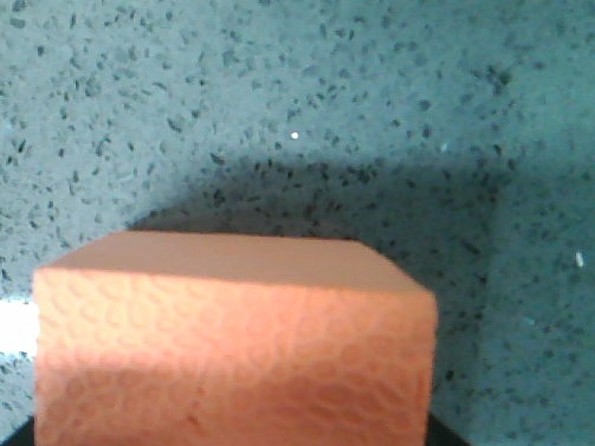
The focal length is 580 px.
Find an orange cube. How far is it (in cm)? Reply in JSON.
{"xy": [233, 383], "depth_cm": 8.7}
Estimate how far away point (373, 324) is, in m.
0.085
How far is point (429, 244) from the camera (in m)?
0.145
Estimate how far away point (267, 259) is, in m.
0.109
